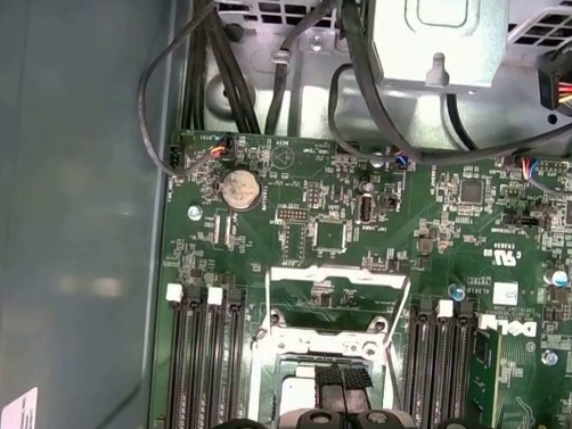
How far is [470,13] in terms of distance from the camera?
154 millimetres

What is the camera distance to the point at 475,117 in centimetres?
24.8

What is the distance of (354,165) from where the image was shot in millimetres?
239

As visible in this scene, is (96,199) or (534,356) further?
(534,356)

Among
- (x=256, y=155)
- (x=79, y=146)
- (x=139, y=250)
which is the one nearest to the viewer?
(x=79, y=146)

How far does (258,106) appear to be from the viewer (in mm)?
258

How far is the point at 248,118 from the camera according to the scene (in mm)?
253

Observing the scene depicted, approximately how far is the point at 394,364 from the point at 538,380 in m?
0.079

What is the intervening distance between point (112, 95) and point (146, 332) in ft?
0.400

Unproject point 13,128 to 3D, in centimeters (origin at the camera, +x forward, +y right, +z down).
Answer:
(12.2, -7.1, -2.3)

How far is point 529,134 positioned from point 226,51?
0.579ft

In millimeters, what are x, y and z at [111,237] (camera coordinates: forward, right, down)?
(188, -71, 9)

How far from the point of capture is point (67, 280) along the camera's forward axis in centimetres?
15.7

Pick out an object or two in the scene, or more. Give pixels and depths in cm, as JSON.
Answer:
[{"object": "cpu cover", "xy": [336, 343], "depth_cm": 23.1}]

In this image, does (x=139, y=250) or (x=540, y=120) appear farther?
(x=540, y=120)

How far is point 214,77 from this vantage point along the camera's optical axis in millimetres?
258

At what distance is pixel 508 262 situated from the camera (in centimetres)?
23.4

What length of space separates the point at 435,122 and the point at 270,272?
124 mm
